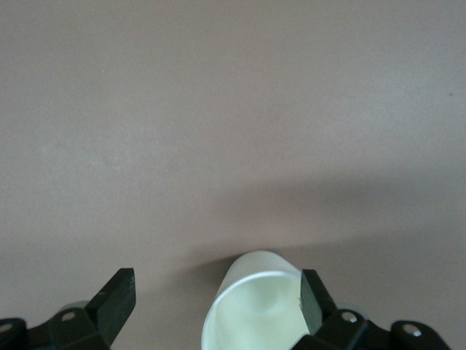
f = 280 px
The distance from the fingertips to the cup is 3.4 in.
